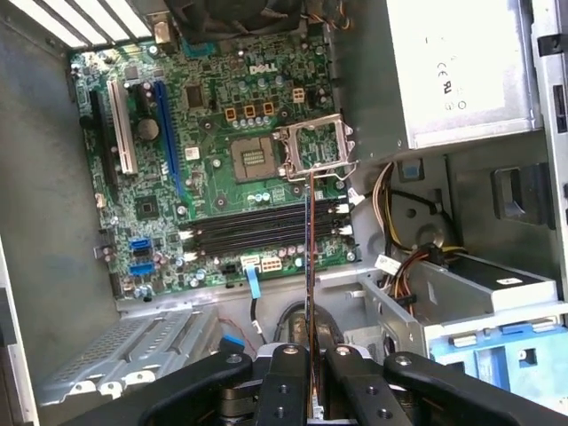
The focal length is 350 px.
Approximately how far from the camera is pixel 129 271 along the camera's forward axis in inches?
13.47

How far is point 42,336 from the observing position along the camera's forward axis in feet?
0.795

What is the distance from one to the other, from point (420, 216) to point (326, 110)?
14.5 centimetres

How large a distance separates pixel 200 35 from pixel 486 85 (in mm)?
204

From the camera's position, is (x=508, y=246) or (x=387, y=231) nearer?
(x=508, y=246)

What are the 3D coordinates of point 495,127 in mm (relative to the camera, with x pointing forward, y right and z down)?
(205, 125, -53)

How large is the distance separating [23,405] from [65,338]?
74mm

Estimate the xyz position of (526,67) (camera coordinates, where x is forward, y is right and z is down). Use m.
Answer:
(0.203, 0.142, -0.088)

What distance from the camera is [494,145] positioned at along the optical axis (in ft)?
0.880

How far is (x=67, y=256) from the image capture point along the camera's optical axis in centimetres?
28.6

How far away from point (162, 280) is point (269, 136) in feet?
0.578

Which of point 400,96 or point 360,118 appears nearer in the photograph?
point 400,96

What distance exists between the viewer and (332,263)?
35.1cm

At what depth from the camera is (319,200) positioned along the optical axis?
0.339 meters

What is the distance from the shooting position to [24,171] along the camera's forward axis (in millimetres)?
254

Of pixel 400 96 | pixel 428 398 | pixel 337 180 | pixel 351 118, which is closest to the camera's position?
pixel 428 398

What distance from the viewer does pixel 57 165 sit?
0.961 feet

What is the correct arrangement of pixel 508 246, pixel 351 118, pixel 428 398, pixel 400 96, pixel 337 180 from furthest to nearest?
pixel 337 180 → pixel 351 118 → pixel 508 246 → pixel 400 96 → pixel 428 398

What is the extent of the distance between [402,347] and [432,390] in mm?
173

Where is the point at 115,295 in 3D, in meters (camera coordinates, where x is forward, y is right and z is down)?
(0.342, -0.166, 0.077)

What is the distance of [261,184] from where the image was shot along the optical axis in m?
0.344

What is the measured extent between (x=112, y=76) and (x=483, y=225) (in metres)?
0.369
